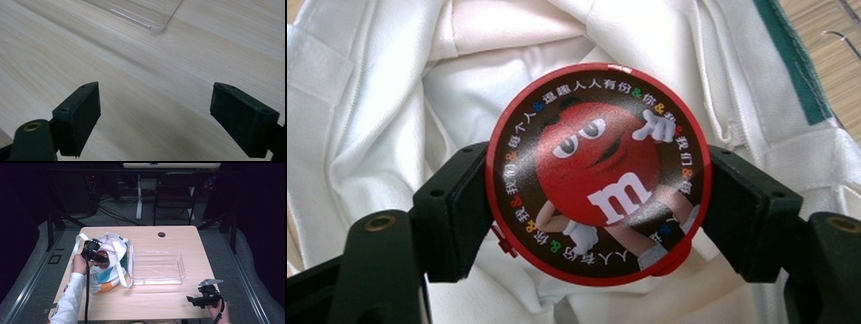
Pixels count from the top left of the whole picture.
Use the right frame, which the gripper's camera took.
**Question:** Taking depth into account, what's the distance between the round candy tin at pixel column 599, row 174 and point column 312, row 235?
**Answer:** 128 millimetres

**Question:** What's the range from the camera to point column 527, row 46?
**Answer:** 214 millimetres

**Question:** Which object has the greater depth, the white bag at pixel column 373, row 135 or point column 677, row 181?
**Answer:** the white bag at pixel column 373, row 135

